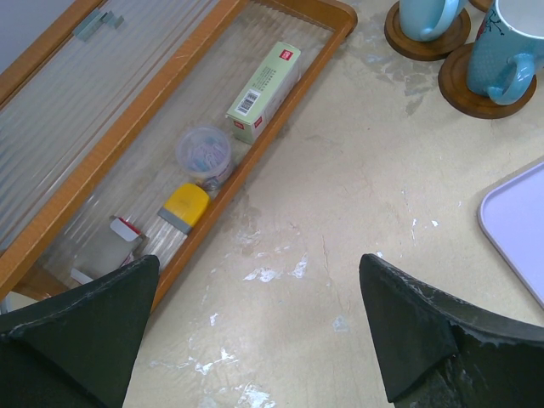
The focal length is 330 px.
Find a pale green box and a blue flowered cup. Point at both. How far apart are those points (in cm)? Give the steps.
Pale green box: pixel (276, 76), depth ≈ 37.8 cm
Blue flowered cup: pixel (507, 59), depth ≈ 32.7 cm
Gap across the image ≈ 23.0 cm
Depth gap = 37.8 - 32.7 = 5.1 cm
Distance = √(gap across the image² + depth gap²) = √(23.0² + 5.1²) = 23.6 cm
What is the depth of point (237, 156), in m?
0.412
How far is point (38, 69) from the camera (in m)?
0.287
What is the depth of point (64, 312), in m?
0.083
